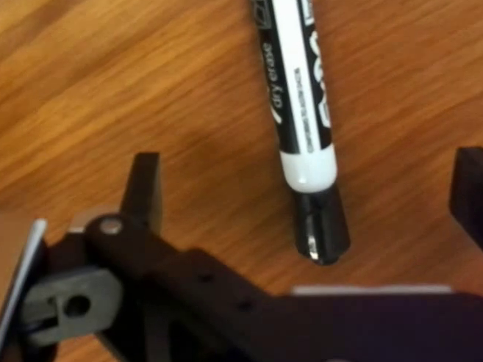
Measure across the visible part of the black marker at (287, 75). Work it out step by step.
Actual span ≈ 1.9 cm
Edge pixels: (266, 78), (323, 70)
Span in pixels = √((323 − 266)² + (78 − 70)²) = 58 px
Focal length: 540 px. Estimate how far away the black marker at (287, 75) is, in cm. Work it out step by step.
Depth = focal length × actual span ÷ span in pixels = 540 × 1.9 ÷ 58 = 17.7 cm
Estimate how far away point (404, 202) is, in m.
0.19
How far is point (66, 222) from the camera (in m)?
0.20
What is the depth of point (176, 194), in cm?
19.7
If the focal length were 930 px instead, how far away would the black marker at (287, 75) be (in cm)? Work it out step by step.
Depth = focal length × actual span ÷ span in pixels = 930 × 1.9 ÷ 58 = 30.5 cm
